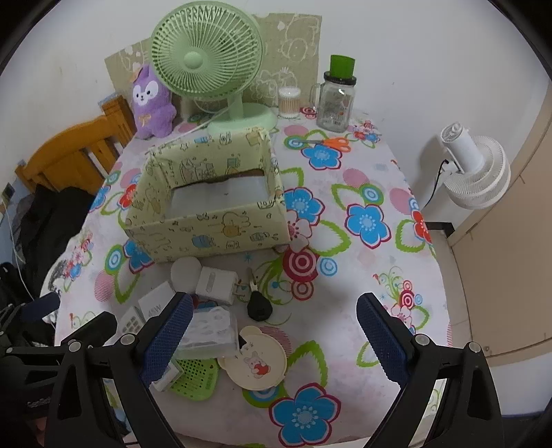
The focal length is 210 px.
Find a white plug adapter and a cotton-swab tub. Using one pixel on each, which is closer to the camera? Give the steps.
White plug adapter: pixel (216, 284), depth ≈ 25.3 cm
Cotton-swab tub: pixel (289, 102), depth ≈ 44.7 cm
Depths: 25.3 < 44.7
Answer: white plug adapter
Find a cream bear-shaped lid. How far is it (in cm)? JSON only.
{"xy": [257, 362], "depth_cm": 21.9}
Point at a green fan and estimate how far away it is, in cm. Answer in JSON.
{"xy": [207, 62], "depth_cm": 24.5}
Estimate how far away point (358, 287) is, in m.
0.27
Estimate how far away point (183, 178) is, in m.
0.33
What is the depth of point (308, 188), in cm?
35.9
